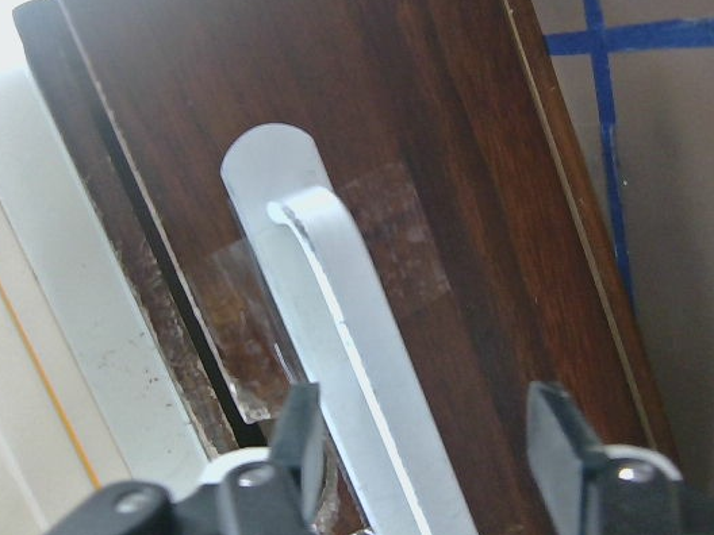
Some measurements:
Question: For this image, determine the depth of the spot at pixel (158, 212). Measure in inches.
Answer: ~7.1 inches

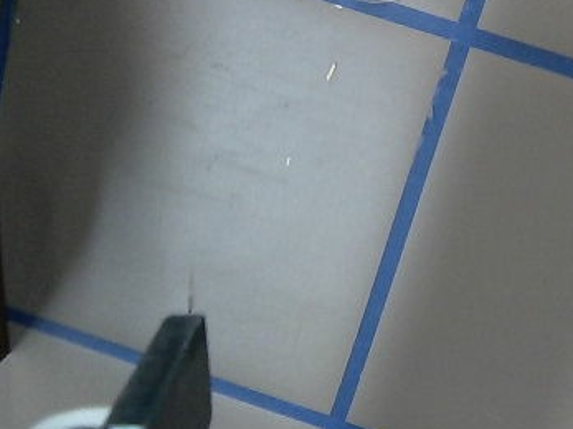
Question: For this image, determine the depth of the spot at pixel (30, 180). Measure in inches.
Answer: ~17.9 inches

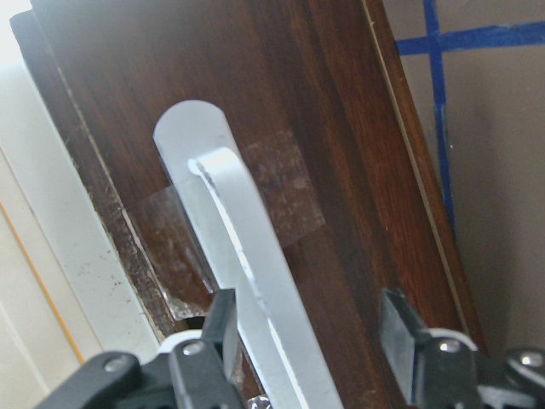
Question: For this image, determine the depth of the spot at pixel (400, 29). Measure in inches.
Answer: ~9.6 inches

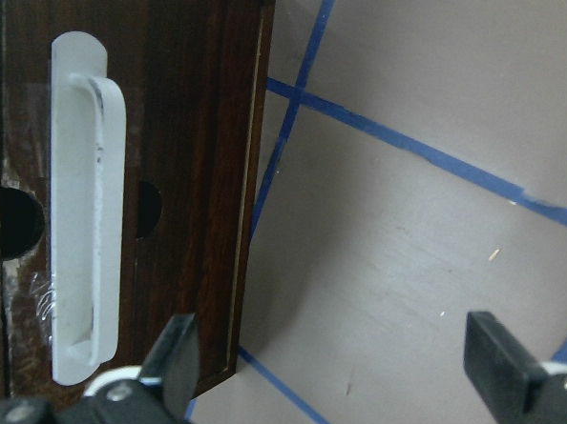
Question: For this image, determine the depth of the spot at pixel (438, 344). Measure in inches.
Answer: ~11.7 inches

